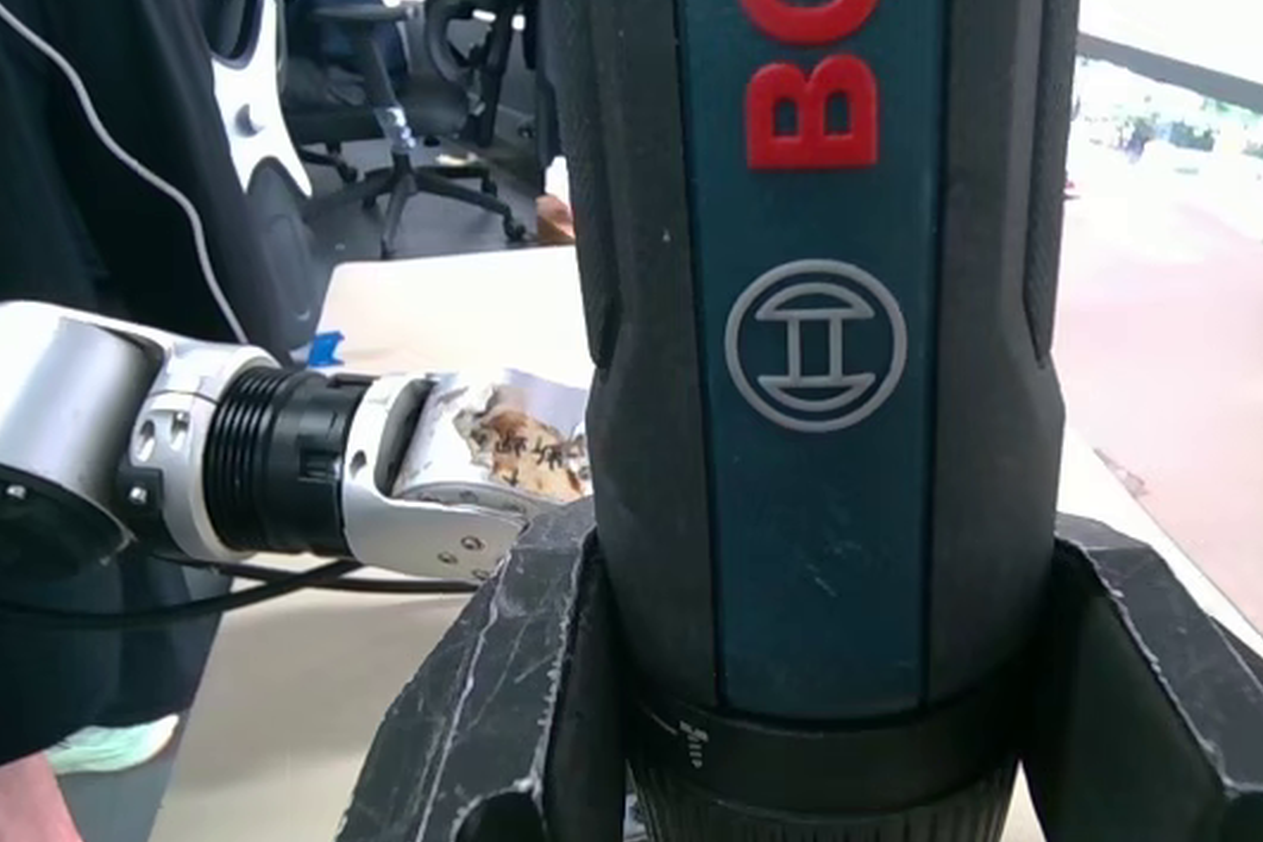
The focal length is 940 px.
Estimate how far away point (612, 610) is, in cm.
7.6
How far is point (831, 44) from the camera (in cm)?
5.6
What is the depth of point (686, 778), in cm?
7.7
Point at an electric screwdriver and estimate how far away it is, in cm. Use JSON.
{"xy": [812, 51], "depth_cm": 5.7}
